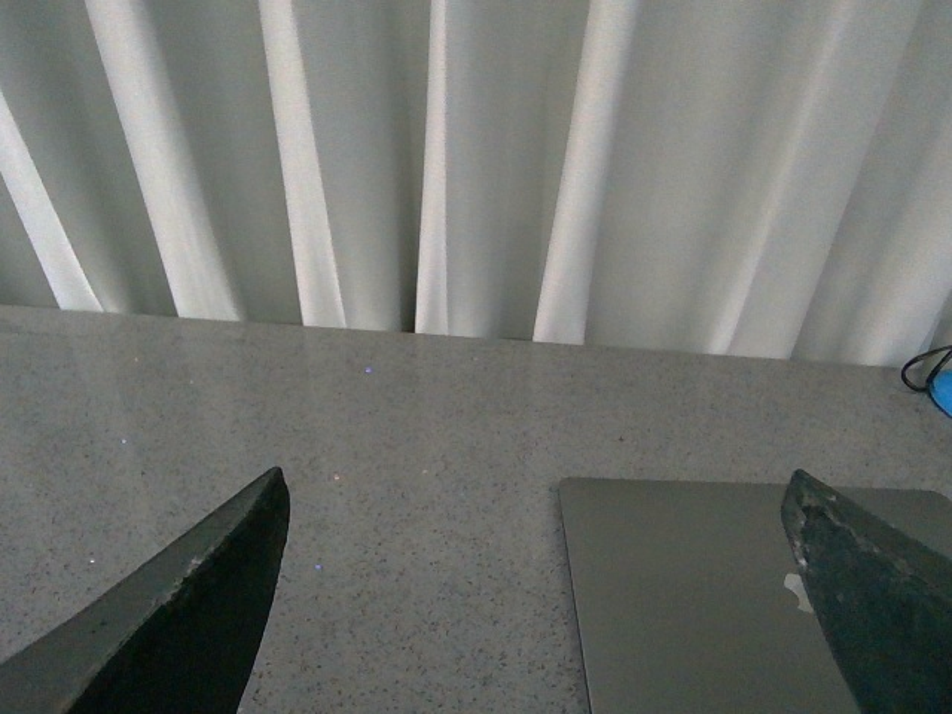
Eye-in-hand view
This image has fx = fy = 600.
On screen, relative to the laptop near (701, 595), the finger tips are higher.
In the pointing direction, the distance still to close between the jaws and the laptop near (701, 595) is 17.6 centimetres.
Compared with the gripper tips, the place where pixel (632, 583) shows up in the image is lower.
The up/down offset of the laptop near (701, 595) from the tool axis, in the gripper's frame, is 24.8 centimetres down.
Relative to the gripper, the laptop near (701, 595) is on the right.
